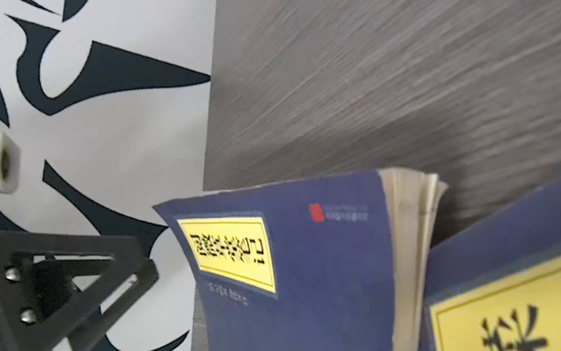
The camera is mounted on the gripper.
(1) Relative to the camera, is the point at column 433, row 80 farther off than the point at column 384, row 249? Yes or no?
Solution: Yes
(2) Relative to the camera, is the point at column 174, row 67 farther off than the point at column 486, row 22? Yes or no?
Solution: Yes
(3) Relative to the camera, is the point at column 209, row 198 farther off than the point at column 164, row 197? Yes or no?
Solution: No
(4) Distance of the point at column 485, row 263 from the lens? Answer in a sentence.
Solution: Relative to the camera, the point at column 485, row 263 sits at a depth of 0.111 m.
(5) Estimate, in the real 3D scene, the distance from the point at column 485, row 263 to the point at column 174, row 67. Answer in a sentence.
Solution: The segment joining the point at column 485, row 263 and the point at column 174, row 67 has a length of 0.411 m.
